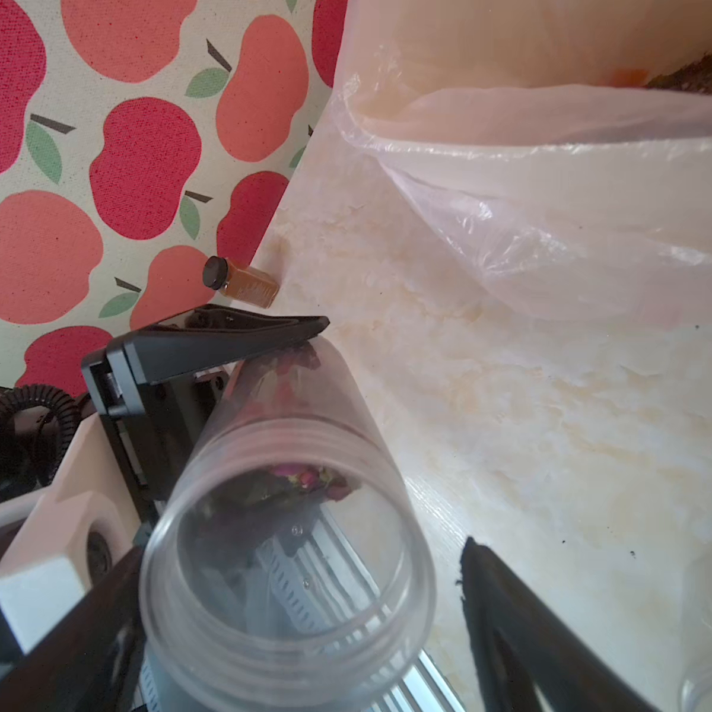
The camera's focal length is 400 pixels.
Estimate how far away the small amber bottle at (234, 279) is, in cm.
58.7
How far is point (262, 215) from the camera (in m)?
0.713
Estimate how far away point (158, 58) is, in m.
0.510
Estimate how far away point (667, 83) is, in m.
0.297
